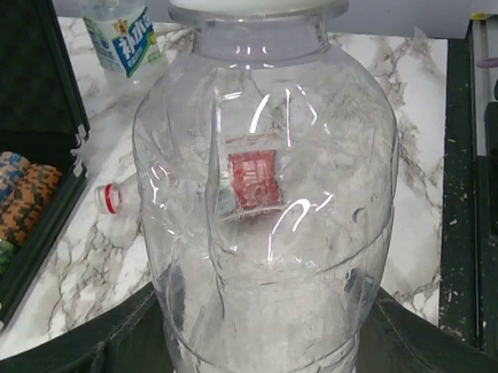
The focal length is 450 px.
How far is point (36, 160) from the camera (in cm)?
49.1
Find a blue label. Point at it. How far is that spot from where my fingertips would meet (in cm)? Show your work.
Where the fingertips would meet: pixel (267, 285), depth ≈ 14.9 cm
Blue label: pixel (116, 23), depth ≈ 47.3 cm
Ahead = object depth - fingertip depth = 47.3 - 14.9 = 32.4 cm
Right of the fingertips ≈ -17.4 cm
Down from the fingertips ≈ -23.6 cm
Total distance = √(ahead² + right² + down²) = √(32.4² + (-17.4)² + (-23.6)²) = 43.7 cm
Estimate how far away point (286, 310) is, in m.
0.090
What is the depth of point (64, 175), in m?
0.478
